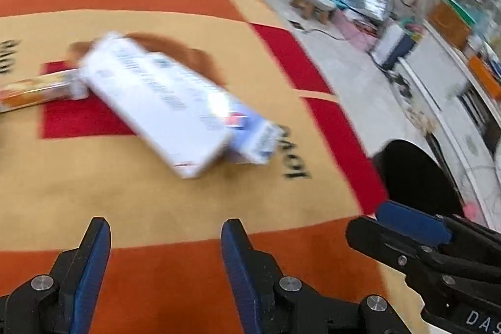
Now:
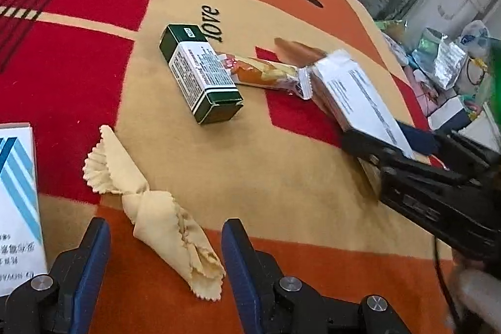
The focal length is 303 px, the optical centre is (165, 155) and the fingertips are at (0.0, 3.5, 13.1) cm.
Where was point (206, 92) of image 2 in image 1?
out of view
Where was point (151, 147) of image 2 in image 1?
out of view
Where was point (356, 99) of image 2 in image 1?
[126, 80]
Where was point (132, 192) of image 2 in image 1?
out of view
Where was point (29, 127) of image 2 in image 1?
out of view
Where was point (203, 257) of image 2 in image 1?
out of view
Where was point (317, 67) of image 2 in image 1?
[85, 63]
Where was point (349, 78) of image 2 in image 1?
[113, 60]
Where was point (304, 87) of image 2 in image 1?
[76, 87]
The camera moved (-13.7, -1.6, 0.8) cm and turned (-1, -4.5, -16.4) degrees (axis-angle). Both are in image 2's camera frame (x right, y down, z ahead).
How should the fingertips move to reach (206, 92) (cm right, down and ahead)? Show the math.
In image 1: out of view, so can't triangulate
Depth ≈ 16.4 cm
Right of the camera = (x - centre x) · depth / focal length = (206 - 165) · 16.4 / 303 = 2.2 cm
Down from the camera = (y - centre y) · depth / focal length = (92 - 155) · 16.4 / 303 = -3.4 cm
From the fingertips = (right, down, depth) - fingertips = (2.2, -3.4, 16.4) - (0.0, 3.5, 13.1) = (2.2, -6.9, 3.3) cm
Between the fingers? no
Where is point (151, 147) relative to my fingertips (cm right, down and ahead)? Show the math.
In image 1: out of view, so can't triangulate
Depth ≈ 16.1 cm
Right of the camera = (x - centre x) · depth / focal length = (151 - 165) · 16.1 / 303 = -0.7 cm
Down from the camera = (y - centre y) · depth / focal length = (147 - 155) · 16.1 / 303 = -0.4 cm
From the fingertips = (right, down, depth) - fingertips = (-0.7, -0.4, 16.1) - (0.0, 3.5, 13.1) = (-0.7, -3.9, 3.0) cm
Between the fingers? no
